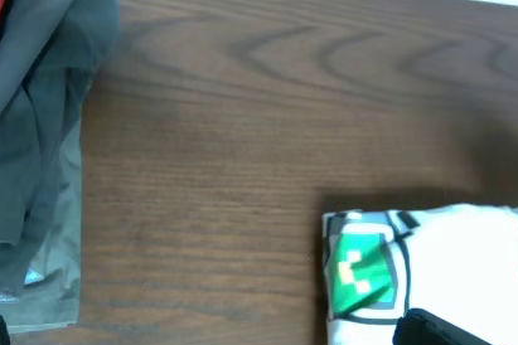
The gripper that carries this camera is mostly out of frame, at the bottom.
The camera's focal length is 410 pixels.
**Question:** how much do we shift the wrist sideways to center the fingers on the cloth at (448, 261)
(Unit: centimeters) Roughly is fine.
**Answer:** About 19 cm right, I think.

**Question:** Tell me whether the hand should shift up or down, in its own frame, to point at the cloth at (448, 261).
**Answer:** You'd move down.

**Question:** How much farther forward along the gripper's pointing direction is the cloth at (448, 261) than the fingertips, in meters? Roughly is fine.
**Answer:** About 0.19 m.

